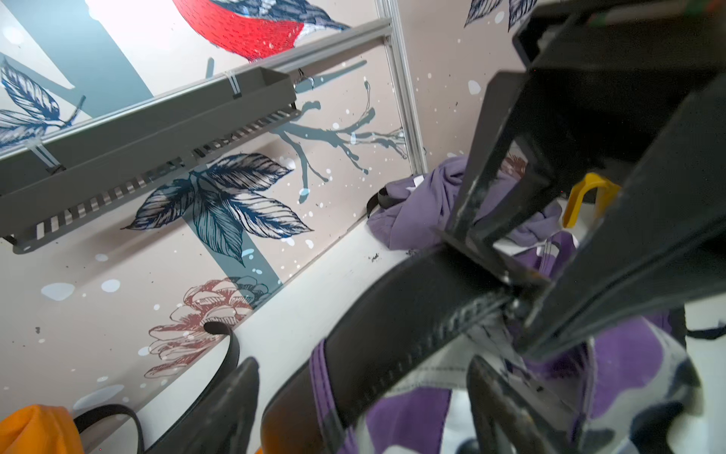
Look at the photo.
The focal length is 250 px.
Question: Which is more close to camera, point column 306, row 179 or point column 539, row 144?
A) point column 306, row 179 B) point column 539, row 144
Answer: B

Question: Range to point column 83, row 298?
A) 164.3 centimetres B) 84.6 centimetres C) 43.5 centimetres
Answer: C

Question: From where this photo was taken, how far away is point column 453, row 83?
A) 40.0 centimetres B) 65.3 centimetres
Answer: B

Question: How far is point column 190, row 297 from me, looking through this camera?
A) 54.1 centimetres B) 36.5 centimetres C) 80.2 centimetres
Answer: A

